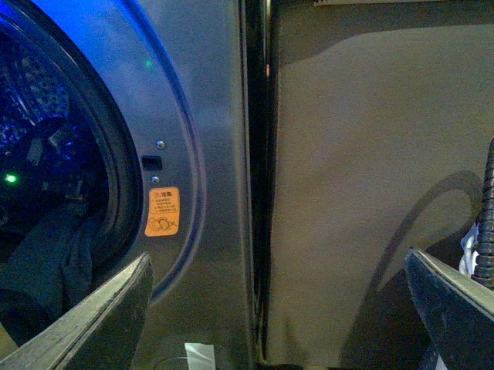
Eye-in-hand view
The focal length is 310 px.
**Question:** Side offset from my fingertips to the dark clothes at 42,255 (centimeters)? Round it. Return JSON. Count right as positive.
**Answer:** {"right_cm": -25}

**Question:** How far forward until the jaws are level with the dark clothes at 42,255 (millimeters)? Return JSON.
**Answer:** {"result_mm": 193}

